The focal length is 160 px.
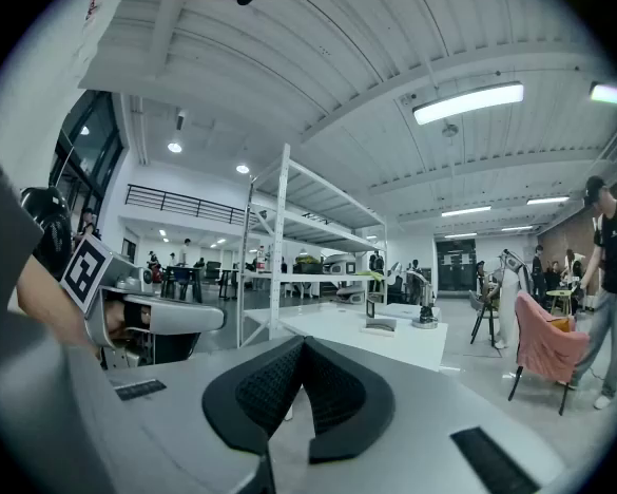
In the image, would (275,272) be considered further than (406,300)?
No

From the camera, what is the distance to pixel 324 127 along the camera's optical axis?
1.619m

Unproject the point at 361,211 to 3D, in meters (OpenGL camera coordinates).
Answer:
(0.672, 0.454, -1.963)

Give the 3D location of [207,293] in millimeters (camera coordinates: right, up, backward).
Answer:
(-2770, -1263, -3812)

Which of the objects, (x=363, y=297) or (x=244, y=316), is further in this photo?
(x=363, y=297)

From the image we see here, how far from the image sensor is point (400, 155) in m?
2.154

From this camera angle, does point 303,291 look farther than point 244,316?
Yes

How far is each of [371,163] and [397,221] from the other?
2.700 meters

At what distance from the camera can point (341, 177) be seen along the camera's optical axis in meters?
2.967

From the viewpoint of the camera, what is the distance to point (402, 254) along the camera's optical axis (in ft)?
15.839

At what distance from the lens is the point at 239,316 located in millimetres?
1248

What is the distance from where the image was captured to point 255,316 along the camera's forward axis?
1.228m

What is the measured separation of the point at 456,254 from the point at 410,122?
477.6 cm

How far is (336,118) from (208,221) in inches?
238.30

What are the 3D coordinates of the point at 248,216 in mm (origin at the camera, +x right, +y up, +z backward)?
(-553, 281, -1409)

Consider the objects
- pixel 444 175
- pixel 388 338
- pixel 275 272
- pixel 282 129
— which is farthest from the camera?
pixel 444 175

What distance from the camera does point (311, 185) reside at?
1430 millimetres

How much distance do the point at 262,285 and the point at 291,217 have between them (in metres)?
4.512

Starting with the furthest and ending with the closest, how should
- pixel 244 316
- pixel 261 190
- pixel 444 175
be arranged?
pixel 444 175, pixel 261 190, pixel 244 316

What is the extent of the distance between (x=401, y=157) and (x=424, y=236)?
329.7 cm

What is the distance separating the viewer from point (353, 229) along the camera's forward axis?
276.5 centimetres

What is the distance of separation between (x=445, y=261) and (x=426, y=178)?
362.2 cm

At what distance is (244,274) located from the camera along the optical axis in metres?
1.304
